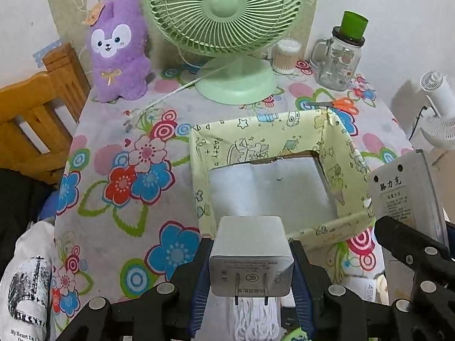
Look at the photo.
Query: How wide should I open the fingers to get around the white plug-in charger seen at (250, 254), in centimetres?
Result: 3.8 cm.
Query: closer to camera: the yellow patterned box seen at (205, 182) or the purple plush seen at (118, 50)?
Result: The yellow patterned box.
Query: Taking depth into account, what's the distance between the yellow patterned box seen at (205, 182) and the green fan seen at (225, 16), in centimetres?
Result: 21.1 cm.
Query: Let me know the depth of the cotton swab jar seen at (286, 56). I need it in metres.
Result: 0.451 m.
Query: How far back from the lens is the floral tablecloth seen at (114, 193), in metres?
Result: 0.318 m.
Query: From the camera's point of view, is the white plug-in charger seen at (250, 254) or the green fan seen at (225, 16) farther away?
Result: The green fan.
